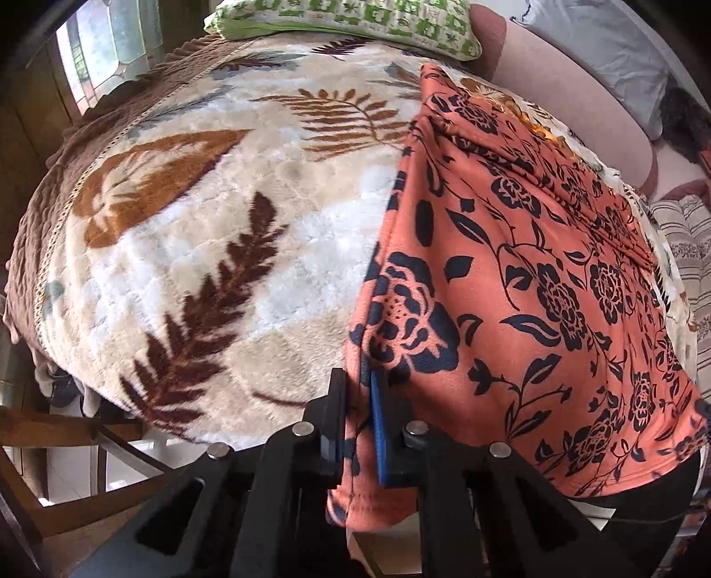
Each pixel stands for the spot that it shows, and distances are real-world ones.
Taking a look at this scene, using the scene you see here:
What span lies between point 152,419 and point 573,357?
11.21 inches

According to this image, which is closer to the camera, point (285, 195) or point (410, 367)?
point (410, 367)

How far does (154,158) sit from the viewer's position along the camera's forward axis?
15.1 centimetres

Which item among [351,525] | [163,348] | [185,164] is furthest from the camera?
[185,164]

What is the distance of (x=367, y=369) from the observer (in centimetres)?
11.6

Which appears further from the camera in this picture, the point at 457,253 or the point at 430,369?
the point at 457,253

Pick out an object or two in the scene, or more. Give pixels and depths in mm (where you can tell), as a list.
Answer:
- orange floral garment [533,284]: 152 mm
- green pillow [355,22]
- leaf-patterned fleece blanket [186,248]: 138 mm

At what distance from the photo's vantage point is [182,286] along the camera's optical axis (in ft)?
0.434

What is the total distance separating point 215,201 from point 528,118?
1.586 ft

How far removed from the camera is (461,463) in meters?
0.061

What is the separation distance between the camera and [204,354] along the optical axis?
128 millimetres

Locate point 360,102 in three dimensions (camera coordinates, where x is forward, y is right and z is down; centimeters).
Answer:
(22.6, 0.6, -21.2)

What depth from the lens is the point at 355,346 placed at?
120 millimetres

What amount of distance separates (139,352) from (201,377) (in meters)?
0.045

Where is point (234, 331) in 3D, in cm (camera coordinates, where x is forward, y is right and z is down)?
(13.2, -6.2, 1.3)

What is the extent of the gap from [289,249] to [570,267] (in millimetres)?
232

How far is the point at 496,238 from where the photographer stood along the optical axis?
15.6 cm

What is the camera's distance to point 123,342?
0.394 feet
